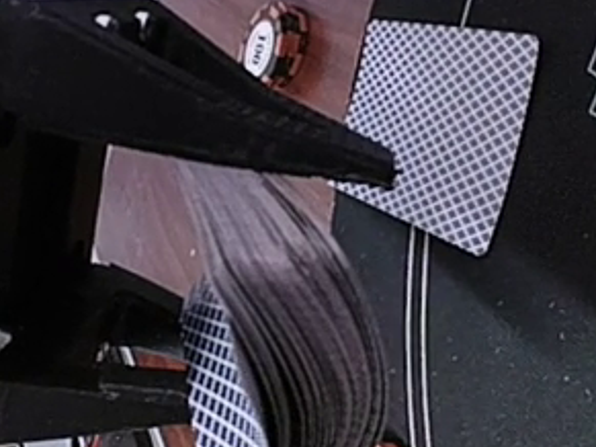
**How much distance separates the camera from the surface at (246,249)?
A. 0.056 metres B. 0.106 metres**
B. 0.106 metres

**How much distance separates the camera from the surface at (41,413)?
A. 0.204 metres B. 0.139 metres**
B. 0.139 metres

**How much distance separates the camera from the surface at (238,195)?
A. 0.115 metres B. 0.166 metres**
A. 0.115 metres

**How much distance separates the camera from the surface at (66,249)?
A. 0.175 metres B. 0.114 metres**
A. 0.175 metres

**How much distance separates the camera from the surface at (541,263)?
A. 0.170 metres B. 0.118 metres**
A. 0.170 metres

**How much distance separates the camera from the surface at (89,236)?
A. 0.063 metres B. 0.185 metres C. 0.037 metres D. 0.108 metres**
B. 0.185 metres

